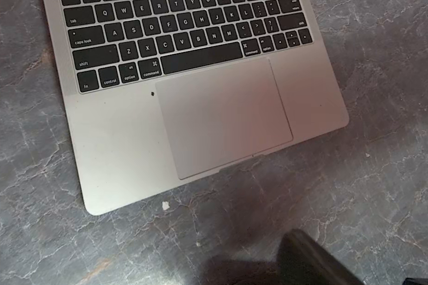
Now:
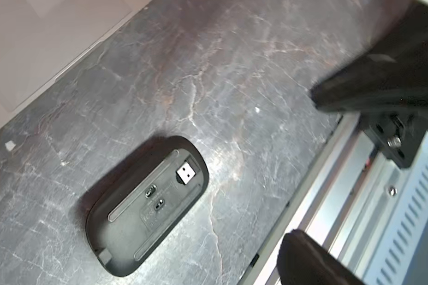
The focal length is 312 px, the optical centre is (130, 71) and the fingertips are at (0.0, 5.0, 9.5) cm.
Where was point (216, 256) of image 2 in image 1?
out of view
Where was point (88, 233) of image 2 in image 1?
out of view
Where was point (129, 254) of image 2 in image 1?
out of view
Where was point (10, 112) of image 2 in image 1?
[179, 180]
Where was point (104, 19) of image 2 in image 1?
[270, 136]
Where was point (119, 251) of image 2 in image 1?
out of view
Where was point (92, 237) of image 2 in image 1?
out of view
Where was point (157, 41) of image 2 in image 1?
[301, 174]
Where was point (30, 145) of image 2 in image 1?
[179, 214]
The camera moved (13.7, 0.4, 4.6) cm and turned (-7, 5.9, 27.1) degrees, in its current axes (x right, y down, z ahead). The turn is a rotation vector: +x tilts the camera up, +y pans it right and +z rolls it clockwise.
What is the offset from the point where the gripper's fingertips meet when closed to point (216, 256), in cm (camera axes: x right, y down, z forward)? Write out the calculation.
In image 1: out of view, so can't triangulate
Depth by eye ≈ 26.9 cm
Right of the camera ≈ 7.4 cm
Down from the camera ≈ 15.0 cm
From the fingertips = (right, down, depth) - fingertips = (7.4, 15.0, 26.9) - (0.0, 5.0, 9.5) = (7.4, 10.0, 17.4) cm
If I closed now, would that point be between the fingertips? no
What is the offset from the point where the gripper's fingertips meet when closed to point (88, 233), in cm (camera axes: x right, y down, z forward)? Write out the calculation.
In image 1: out of view, so can't triangulate
Depth by eye ≈ 22.4 cm
Right of the camera ≈ -3.0 cm
Down from the camera ≈ 10.9 cm
From the fingertips = (right, down, depth) - fingertips = (-3.0, 10.9, 22.4) - (0.0, 5.0, 9.5) = (-3.0, 5.9, 12.9) cm
If I closed now, would that point be between the fingertips? no
